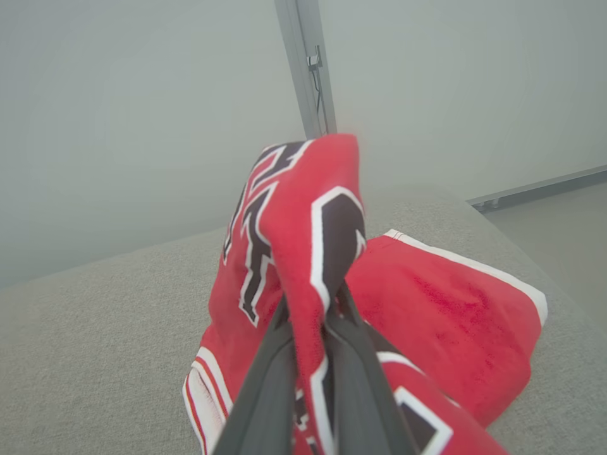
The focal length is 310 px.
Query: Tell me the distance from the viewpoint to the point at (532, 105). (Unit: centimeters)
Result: That's 63.0 cm.
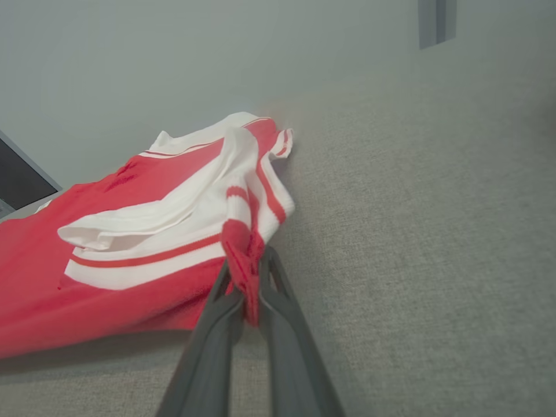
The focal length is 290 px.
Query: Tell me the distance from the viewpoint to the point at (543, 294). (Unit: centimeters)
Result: That's 11.2 cm.
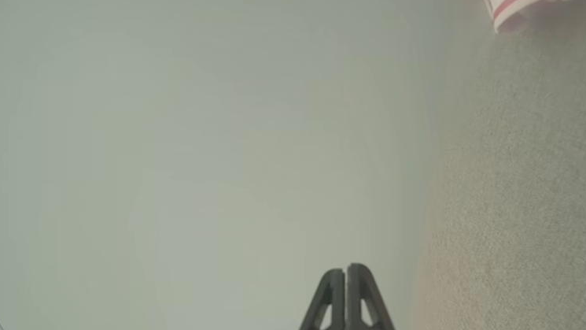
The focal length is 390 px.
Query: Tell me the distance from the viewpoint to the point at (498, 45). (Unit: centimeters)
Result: That's 24.8 cm.
